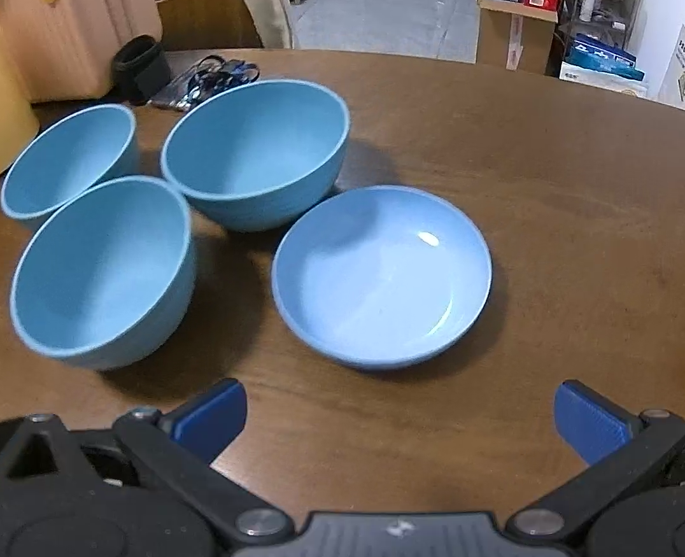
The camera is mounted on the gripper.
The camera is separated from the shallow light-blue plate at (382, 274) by 33.9 centimetres.
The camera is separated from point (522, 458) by 25.4 centimetres.
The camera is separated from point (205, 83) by 50.7 centimetres.
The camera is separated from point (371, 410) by 28.5 centimetres.
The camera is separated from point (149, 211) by 33.3 centimetres.
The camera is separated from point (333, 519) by 5.6 centimetres.
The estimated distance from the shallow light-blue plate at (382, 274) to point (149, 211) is 18.1 centimetres.
